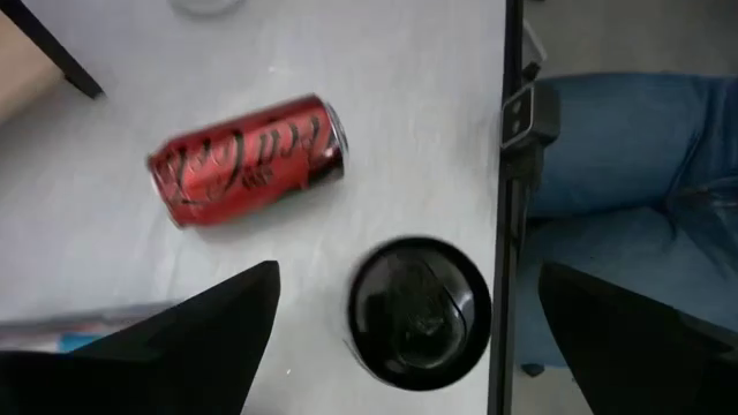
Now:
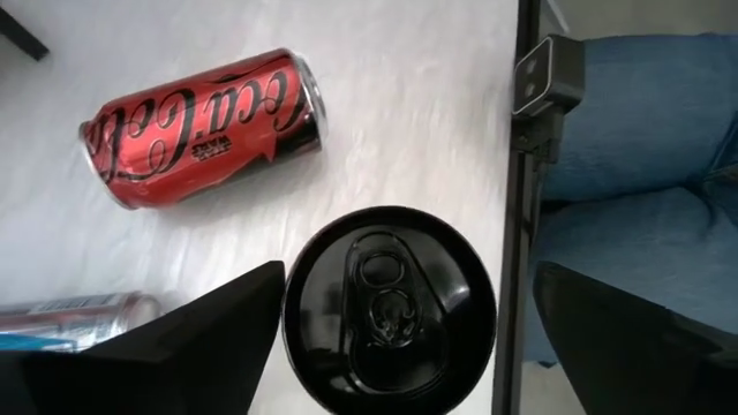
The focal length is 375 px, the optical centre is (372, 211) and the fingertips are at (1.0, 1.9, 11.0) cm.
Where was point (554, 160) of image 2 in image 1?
[537, 186]
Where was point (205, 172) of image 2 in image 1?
[250, 198]
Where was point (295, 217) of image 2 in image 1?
[319, 235]
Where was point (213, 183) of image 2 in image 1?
[255, 208]
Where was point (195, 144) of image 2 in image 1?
[244, 176]
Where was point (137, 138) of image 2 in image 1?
[197, 171]
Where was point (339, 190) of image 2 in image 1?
[356, 212]
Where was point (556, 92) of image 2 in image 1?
[537, 130]
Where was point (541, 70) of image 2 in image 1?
[524, 112]
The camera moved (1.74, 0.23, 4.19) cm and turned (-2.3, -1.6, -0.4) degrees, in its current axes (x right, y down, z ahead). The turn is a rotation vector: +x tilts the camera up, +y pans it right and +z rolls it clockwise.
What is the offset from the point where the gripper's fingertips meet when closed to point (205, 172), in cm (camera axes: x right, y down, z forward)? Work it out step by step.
Match in image 1: (250, 198)
Lens distortion: small
Without the rotation = (250, 198) rotated by (2.3, 1.6, 0.4) degrees = (261, 182)
Shift in x = 261 - 205 = 56 px
Pixels from centre = 261 - 372 = -111 px
Depth = (focal length * move right - pixels from centre * move ahead) / shift = (375 * 1.74 - (-111) * 4.19) / 56 = (652.5 - (-465.09)) / 56 = 1117.59 / 56 = 20.0 cm
Right of the camera = (x - centre x) * depth / focal length = (205 - 372) * 20.0 / 375 = -8.9 cm
Down from the camera = (y - centre y) * depth / focal length = (172 - 211) * 20.0 / 375 = -2.1 cm
Offset = (right, down, depth) - fingertips = (-8.9, -2.1, 20.0) - (1.0, 1.9, 11.0) = (-9.9, -4.0, 9.0) cm
Between the fingers? no
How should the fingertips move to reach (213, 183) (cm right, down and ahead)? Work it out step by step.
Match in image 1: (255, 208)
Lens distortion: small
Without the rotation = (255, 208) rotated by (2.3, 1.6, 0.4) degrees = (266, 192)
Shift in x = 266 - 213 = 53 px
Pixels from centre = 266 - 372 = -106 px
Depth = (focal length * move right - pixels from centre * move ahead) / shift = (375 * 1.74 - (-106) * 4.19) / 53 = (652.5 - (-444.14)) / 53 = 1096.64 / 53 = 20.7 cm
Right of the camera = (x - centre x) * depth / focal length = (213 - 372) * 20.7 / 375 = -8.8 cm
Down from the camera = (y - centre y) * depth / focal length = (183 - 211) * 20.7 / 375 = -1.5 cm
Offset = (right, down, depth) - fingertips = (-8.8, -1.5, 20.7) - (1.0, 1.9, 11.0) = (-9.8, -3.4, 9.7) cm
Between the fingers? no
